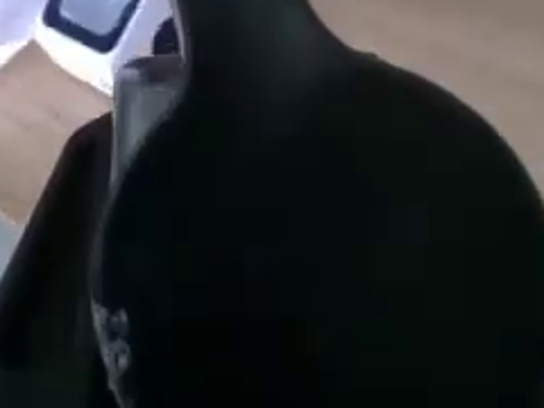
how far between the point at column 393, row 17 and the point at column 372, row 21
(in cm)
1.4 centimetres
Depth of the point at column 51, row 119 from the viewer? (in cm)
56.7 centimetres
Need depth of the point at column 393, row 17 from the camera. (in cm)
50.5 centimetres
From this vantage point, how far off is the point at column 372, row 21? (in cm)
50.9 centimetres
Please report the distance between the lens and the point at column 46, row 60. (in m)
0.592 metres
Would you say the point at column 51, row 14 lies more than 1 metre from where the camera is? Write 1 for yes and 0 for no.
0
